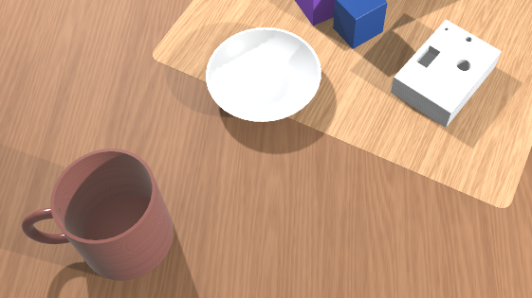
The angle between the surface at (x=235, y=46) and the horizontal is 50 degrees.
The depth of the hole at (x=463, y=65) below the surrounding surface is 1.1 cm.
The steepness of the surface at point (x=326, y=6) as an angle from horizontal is 90 degrees.
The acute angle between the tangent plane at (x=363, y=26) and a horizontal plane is 90 degrees.
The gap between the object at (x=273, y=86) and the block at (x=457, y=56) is 7.9 cm.
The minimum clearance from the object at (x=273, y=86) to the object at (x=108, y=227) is 11.1 cm.
